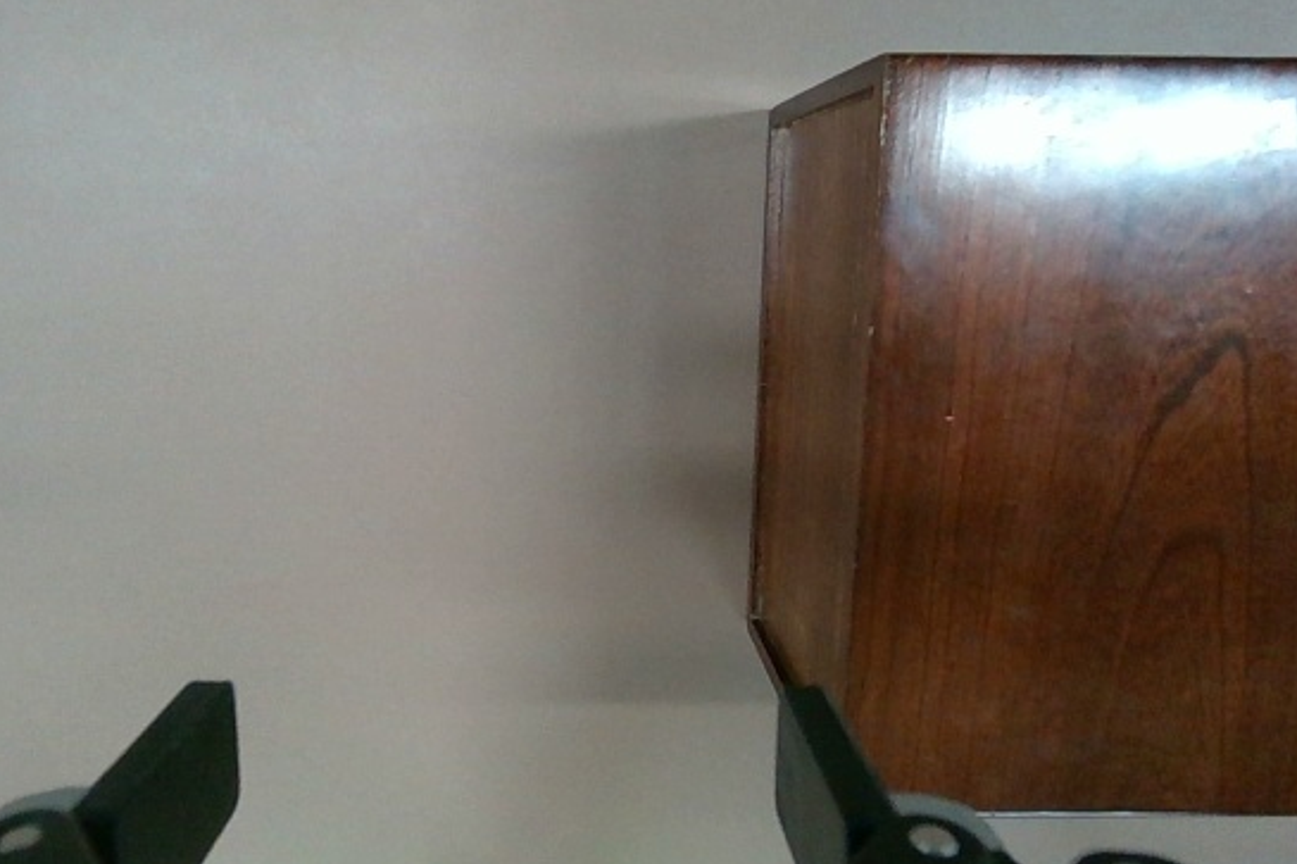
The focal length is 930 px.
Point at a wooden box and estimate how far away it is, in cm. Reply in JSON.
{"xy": [1057, 424], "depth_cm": 39.9}
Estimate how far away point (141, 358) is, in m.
0.607
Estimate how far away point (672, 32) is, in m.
0.572
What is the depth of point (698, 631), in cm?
64.2
